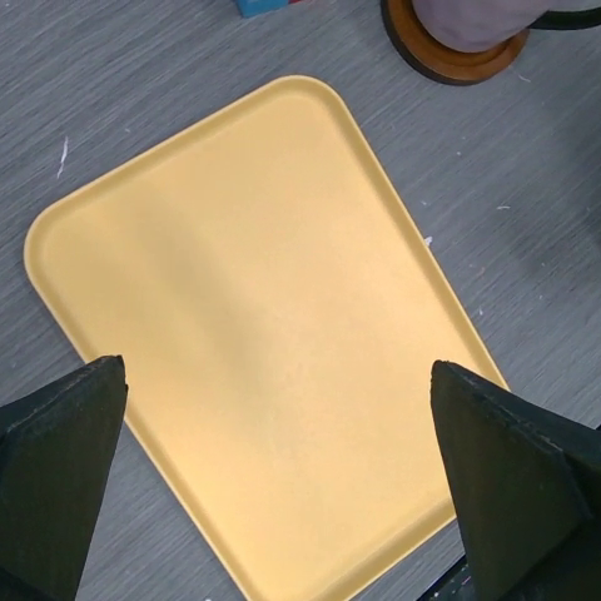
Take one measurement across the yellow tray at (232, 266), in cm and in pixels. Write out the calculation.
True size: about 31.1 cm
Edge pixels: (159, 146), (409, 552)
Size in the image = sqrt((409 - 159)^2 + (552 - 146)^2) = 477 px
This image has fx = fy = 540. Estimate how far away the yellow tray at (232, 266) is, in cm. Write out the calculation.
Depth = focal length * true size / size in the image = 540 * 31.1 / 477 = 35.2 cm
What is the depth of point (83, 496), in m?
0.12
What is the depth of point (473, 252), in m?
0.38
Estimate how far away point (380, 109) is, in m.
0.37
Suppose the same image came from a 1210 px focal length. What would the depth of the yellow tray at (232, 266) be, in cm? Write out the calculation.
Depth = focal length * true size / size in the image = 1210 * 31.1 / 477 = 78.9 cm
